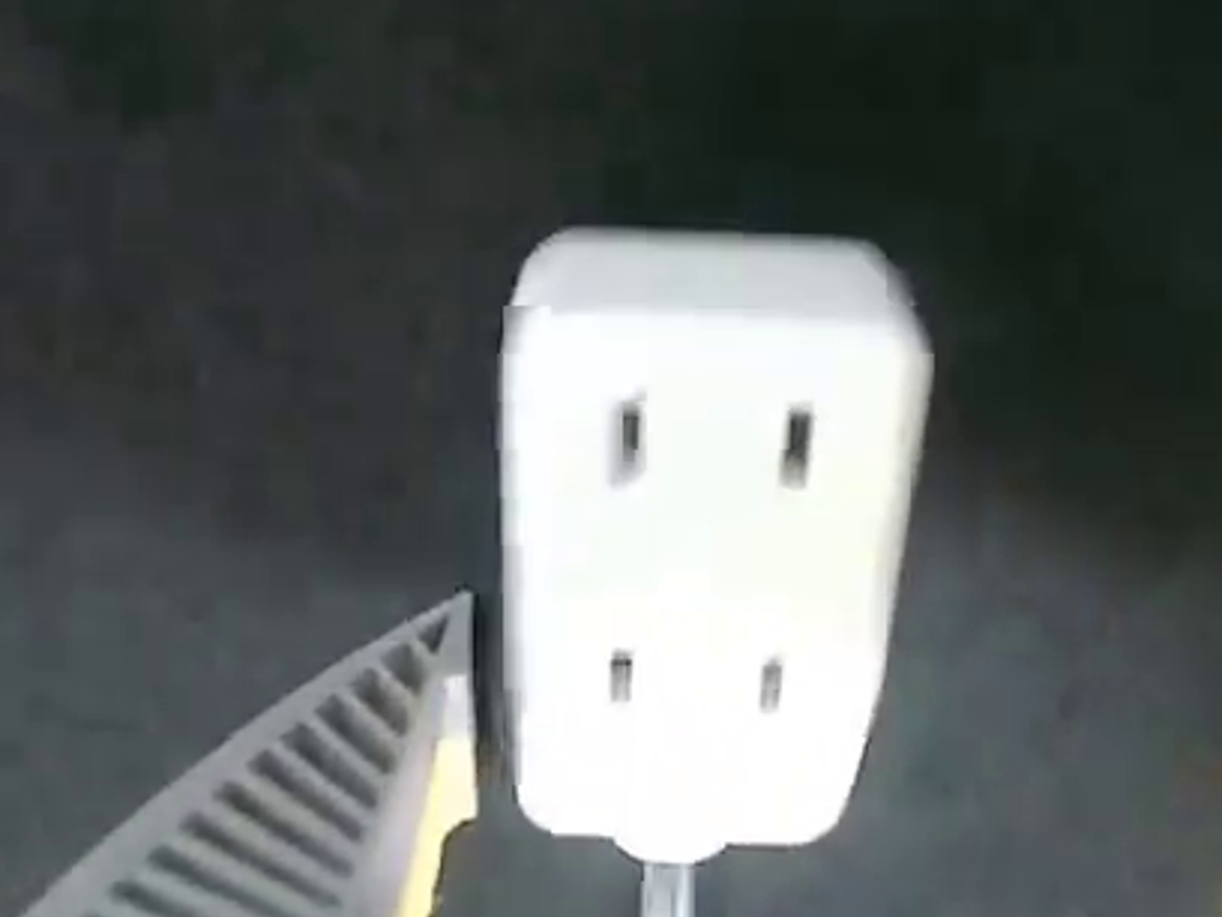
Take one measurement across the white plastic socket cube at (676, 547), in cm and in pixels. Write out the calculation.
Physical span ≈ 3.5 cm
Edges: (504, 541), (900, 555)
Apparent span = √((900 - 504)² + (555 - 541)²) = 396 px
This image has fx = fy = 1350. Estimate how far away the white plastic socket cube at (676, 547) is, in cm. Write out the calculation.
Distance = focal length · physical span / apparent span = 1350 · 3.5 / 396 = 11.9 cm
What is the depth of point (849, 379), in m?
0.112
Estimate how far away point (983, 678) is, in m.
0.144
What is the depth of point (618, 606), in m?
0.123
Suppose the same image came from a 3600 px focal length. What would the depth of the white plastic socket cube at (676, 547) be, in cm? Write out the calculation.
Distance = focal length · physical span / apparent span = 3600 · 3.5 / 396 = 31.8 cm
